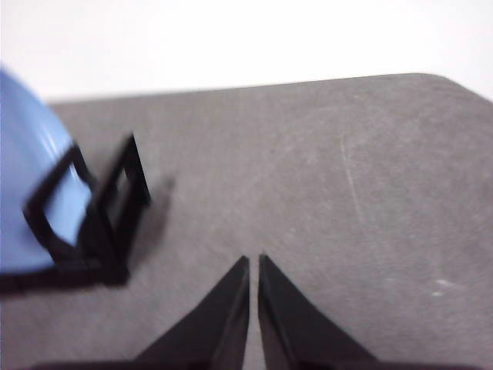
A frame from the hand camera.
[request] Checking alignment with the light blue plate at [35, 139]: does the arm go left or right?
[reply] left
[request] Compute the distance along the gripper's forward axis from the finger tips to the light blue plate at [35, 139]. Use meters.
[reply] 0.219
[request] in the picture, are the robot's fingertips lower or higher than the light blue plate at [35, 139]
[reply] lower
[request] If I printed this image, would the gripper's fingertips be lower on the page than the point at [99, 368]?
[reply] no
